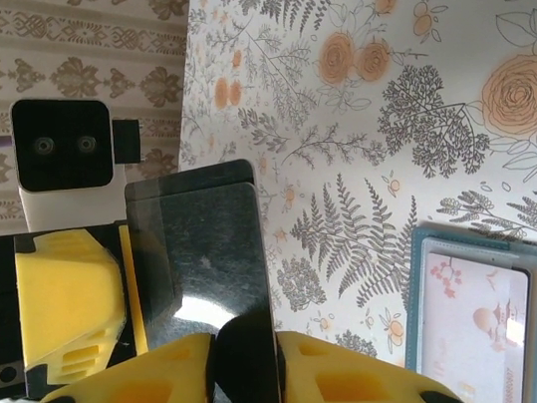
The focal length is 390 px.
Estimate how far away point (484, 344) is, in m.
0.203
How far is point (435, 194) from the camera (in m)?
0.239
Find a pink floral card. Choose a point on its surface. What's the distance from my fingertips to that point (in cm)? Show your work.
Where the fingertips would meet: pixel (246, 349), depth ≈ 9.3 cm
Pink floral card: pixel (473, 326), depth ≈ 20.8 cm
Ahead = object depth − fingertip depth = 20.8 − 9.3 = 11.5 cm
Right of the fingertips ≈ 12.4 cm
Down from the fingertips ≈ 3.2 cm
Distance = √(ahead² + right² + down²) = √(11.5² + 12.4² + 3.2²) = 17.2 cm
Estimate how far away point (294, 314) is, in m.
0.382
